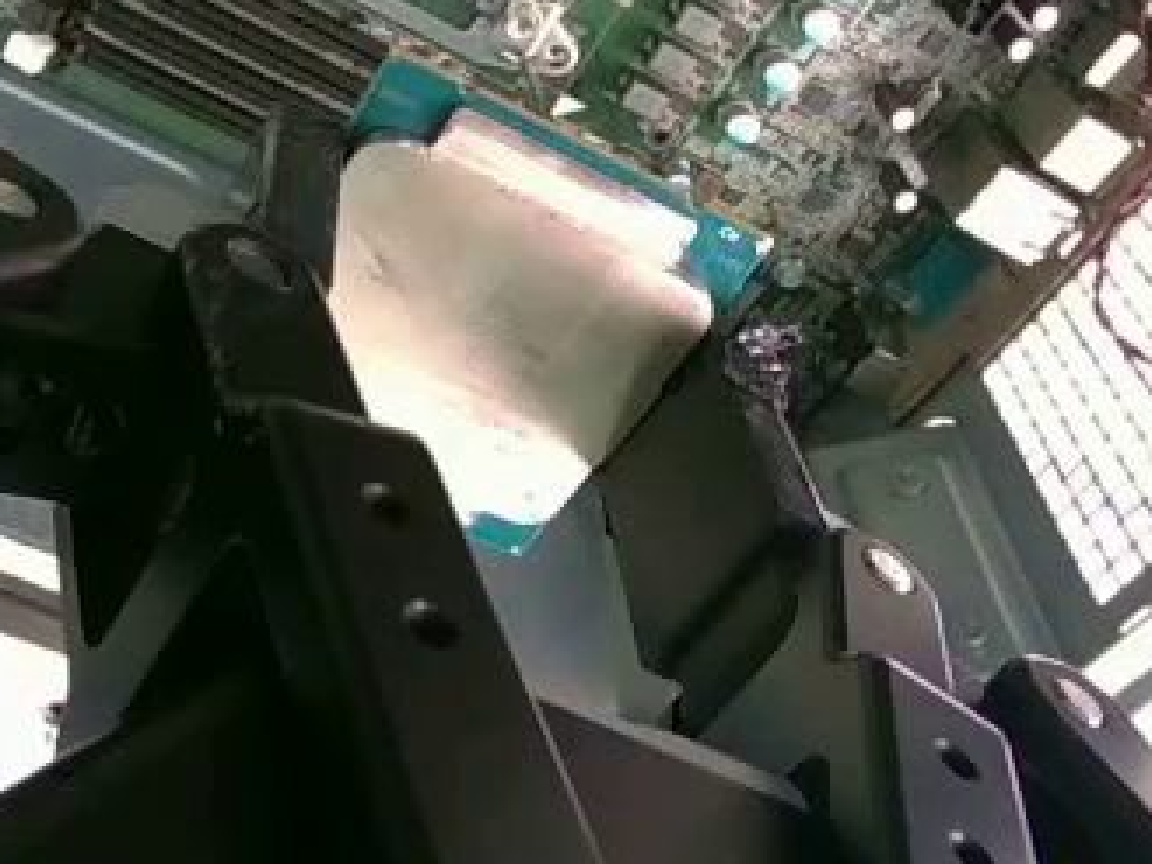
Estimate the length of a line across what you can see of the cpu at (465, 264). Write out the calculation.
Real size: about 4.1 cm
Edges: (347, 166), (641, 409)
Size in pixels = sqrt((641 - 347)^2 + (409 - 166)^2) = 381 px
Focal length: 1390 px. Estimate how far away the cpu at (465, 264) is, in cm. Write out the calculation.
Depth = focal length * real size / size in pixels = 1390 * 4.1 / 381 = 15.0 cm
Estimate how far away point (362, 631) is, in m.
0.075
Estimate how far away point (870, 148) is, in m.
0.328
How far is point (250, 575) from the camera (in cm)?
8.6
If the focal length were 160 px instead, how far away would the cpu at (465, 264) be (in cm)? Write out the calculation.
Depth = focal length * real size / size in pixels = 160 * 4.1 / 381 = 1.7 cm
